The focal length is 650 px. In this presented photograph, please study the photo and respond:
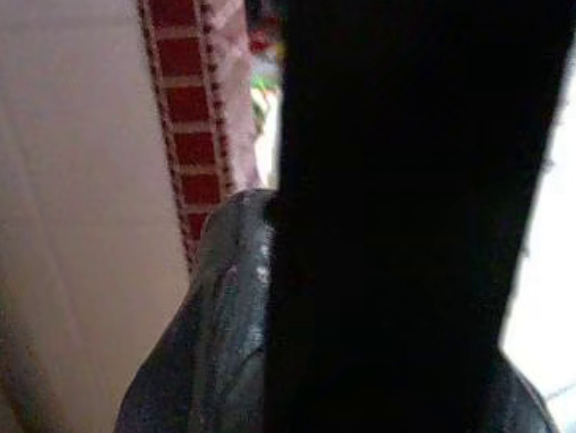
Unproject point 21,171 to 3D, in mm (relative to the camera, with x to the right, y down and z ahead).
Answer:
(-325, -54, 763)

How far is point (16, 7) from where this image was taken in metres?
0.654

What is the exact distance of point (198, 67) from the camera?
0.658 m

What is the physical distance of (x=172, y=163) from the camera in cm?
72.1

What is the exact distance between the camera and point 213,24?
649 millimetres

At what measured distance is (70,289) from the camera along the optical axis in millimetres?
852

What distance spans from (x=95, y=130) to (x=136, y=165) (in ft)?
0.197

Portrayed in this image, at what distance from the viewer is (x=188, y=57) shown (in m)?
0.653

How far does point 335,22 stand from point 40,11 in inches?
26.91

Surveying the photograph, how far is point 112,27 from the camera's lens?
0.650m

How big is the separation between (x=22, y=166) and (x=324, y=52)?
30.63 inches

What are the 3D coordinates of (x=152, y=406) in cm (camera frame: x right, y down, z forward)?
(-1.4, 1.9, 6.3)

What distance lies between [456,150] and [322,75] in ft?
0.044

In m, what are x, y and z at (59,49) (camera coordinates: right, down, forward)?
(-0.245, -0.178, 0.672)

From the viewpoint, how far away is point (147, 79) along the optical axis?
2.211 ft

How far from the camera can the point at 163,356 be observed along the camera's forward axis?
6.8 centimetres
